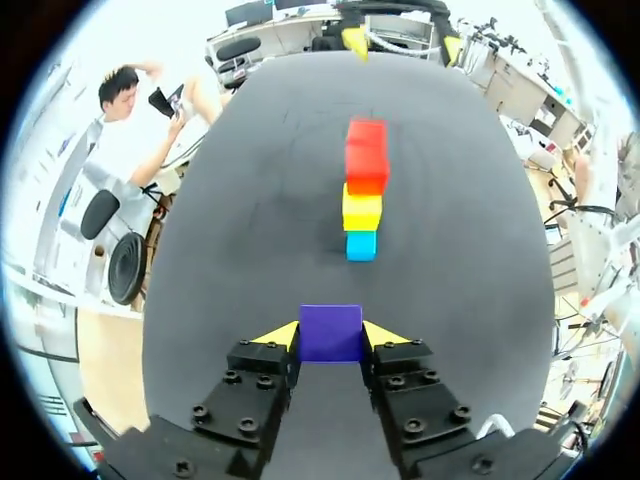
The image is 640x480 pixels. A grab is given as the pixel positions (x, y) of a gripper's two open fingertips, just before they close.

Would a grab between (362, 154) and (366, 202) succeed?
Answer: No

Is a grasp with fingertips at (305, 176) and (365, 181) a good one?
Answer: No

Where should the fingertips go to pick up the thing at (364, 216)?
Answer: [[334, 174], [394, 179]]

